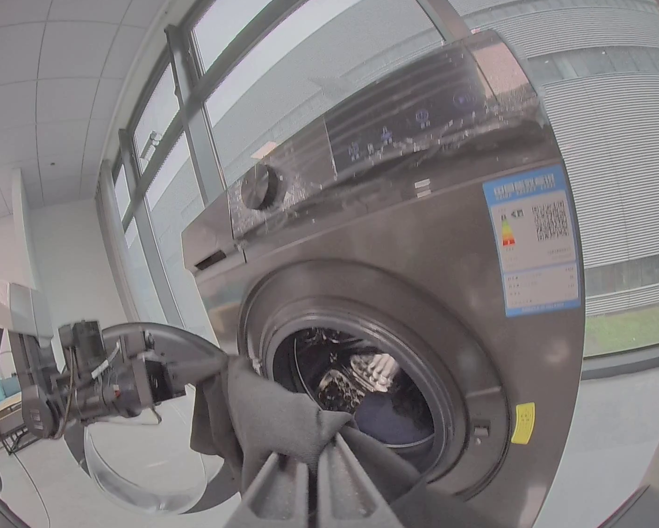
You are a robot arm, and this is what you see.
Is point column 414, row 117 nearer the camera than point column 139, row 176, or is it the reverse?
point column 414, row 117

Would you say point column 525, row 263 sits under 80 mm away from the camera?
no

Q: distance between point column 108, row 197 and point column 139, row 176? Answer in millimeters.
996

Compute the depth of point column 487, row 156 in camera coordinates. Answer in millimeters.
167

